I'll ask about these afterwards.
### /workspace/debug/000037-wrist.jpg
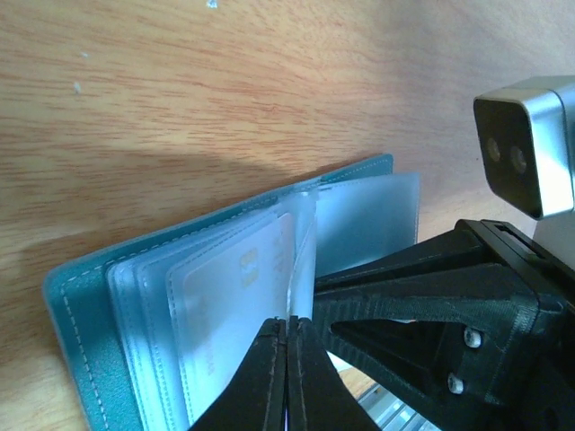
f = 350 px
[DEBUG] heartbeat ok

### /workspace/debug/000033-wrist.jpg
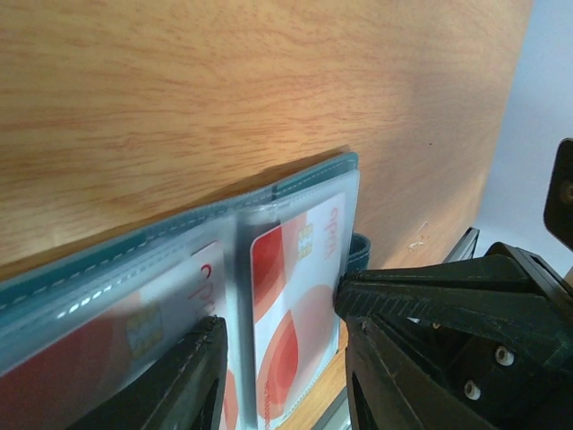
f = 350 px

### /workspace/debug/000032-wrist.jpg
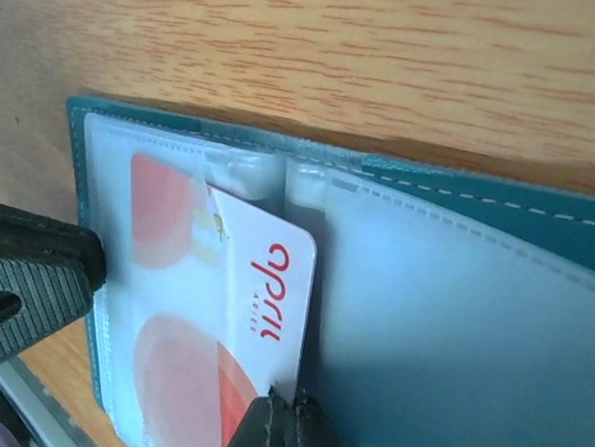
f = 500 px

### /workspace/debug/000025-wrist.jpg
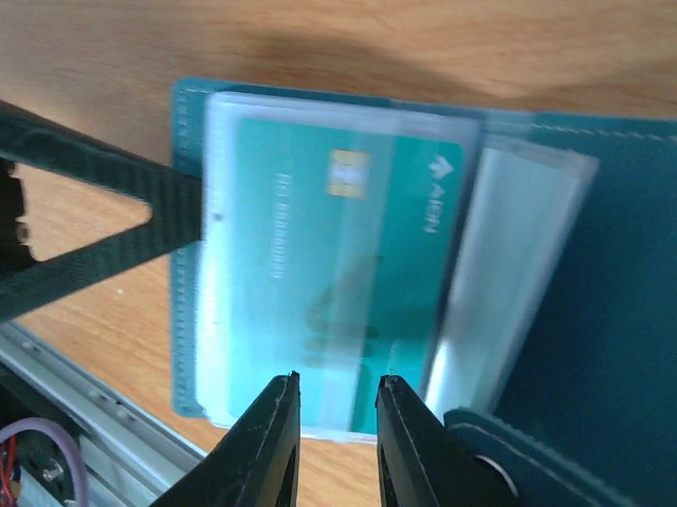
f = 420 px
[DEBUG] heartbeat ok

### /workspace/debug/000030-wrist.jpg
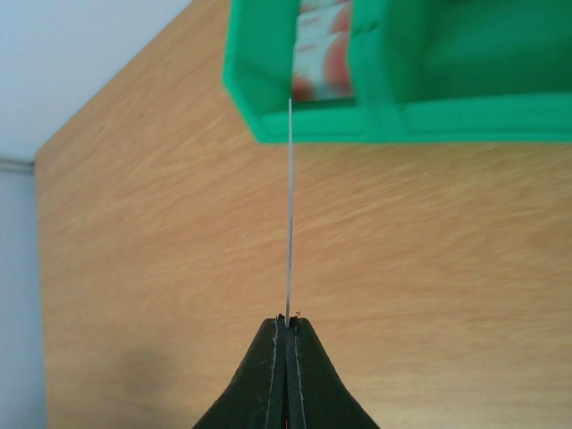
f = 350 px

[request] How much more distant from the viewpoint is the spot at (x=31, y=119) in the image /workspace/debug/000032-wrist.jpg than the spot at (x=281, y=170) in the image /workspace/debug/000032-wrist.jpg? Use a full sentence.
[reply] The spot at (x=31, y=119) in the image /workspace/debug/000032-wrist.jpg sits deeper in the scene than the spot at (x=281, y=170) in the image /workspace/debug/000032-wrist.jpg, by 3.1 in.
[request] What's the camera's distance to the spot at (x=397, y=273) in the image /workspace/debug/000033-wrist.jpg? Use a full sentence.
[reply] Measured from the camera, the spot at (x=397, y=273) in the image /workspace/debug/000033-wrist.jpg is 5.9 in away.
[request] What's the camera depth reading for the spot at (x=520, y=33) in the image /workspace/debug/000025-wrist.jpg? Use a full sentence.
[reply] The spot at (x=520, y=33) in the image /workspace/debug/000025-wrist.jpg has a depth from the camera of 3.7 in.
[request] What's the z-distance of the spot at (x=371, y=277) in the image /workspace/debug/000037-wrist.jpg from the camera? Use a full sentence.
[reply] The distance from the camera to the spot at (x=371, y=277) in the image /workspace/debug/000037-wrist.jpg is 5.6 in.
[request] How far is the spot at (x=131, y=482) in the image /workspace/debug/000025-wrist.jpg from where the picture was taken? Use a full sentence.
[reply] The camera depth at the spot at (x=131, y=482) in the image /workspace/debug/000025-wrist.jpg is 9.7 in.
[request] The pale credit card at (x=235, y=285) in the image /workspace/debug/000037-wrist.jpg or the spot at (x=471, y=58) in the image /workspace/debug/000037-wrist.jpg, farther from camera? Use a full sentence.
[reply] From the camera's viewpoint, the farther of the pale credit card at (x=235, y=285) in the image /workspace/debug/000037-wrist.jpg and the spot at (x=471, y=58) in the image /workspace/debug/000037-wrist.jpg is the spot at (x=471, y=58) in the image /workspace/debug/000037-wrist.jpg.
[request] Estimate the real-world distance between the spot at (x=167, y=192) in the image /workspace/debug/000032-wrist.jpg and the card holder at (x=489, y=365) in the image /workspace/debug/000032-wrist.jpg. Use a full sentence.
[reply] The vector from the spot at (x=167, y=192) in the image /workspace/debug/000032-wrist.jpg to the card holder at (x=489, y=365) in the image /workspace/debug/000032-wrist.jpg has a length of 2.8 in.
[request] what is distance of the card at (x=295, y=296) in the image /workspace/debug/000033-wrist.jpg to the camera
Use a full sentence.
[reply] The card at (x=295, y=296) in the image /workspace/debug/000033-wrist.jpg has a depth from the camera of 4.9 in.
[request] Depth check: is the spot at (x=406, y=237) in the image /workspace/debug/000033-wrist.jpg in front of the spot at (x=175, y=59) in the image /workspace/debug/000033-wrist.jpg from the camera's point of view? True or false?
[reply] false
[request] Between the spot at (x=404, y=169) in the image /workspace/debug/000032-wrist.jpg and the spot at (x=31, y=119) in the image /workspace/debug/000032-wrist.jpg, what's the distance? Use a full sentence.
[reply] The direct distance between the spot at (x=404, y=169) in the image /workspace/debug/000032-wrist.jpg and the spot at (x=31, y=119) in the image /workspace/debug/000032-wrist.jpg works out to 5.6 in.
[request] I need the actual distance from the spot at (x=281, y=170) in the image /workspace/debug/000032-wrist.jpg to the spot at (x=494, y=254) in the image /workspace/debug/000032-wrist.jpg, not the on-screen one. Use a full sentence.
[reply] distance from the spot at (x=281, y=170) in the image /workspace/debug/000032-wrist.jpg to the spot at (x=494, y=254) in the image /workspace/debug/000032-wrist.jpg is roughly 1.5 in
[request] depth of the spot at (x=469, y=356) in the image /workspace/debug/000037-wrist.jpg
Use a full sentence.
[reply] The range from the camera to the spot at (x=469, y=356) in the image /workspace/debug/000037-wrist.jpg is 4.7 in.
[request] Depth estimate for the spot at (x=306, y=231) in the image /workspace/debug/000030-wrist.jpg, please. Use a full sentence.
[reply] The photo places the spot at (x=306, y=231) in the image /workspace/debug/000030-wrist.jpg at a depth of 12.4 in.
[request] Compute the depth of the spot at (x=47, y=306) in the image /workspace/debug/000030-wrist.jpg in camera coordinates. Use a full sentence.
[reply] Relative to the camera, the spot at (x=47, y=306) in the image /workspace/debug/000030-wrist.jpg sits at a depth of 26.4 in.
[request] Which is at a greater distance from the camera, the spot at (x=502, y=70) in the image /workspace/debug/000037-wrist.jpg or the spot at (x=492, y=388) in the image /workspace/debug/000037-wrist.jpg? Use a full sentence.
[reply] Comparing how far the spot at (x=502, y=70) in the image /workspace/debug/000037-wrist.jpg and the spot at (x=492, y=388) in the image /workspace/debug/000037-wrist.jpg are from the camera, the farther is the spot at (x=502, y=70) in the image /workspace/debug/000037-wrist.jpg.
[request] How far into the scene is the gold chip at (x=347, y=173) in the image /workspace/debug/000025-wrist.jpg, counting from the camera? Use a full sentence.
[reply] In camera coordinates, the gold chip at (x=347, y=173) in the image /workspace/debug/000025-wrist.jpg has a depth of 3.7 in.
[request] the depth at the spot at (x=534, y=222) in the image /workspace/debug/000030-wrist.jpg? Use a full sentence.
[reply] The spot at (x=534, y=222) in the image /workspace/debug/000030-wrist.jpg has a depth from the camera of 8.4 in.
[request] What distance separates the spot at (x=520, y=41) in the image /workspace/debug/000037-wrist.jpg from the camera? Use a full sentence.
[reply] Along the camera's viewing axis, the spot at (x=520, y=41) in the image /workspace/debug/000037-wrist.jpg is 11.5 in out.
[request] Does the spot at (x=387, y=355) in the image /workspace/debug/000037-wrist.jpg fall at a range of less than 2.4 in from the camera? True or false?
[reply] false
